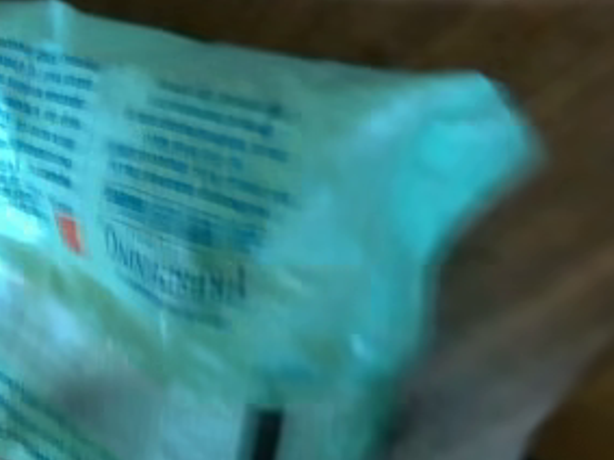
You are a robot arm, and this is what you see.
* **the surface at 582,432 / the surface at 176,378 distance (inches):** 2.1
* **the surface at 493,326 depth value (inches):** 3.8
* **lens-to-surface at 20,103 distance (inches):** 3.3
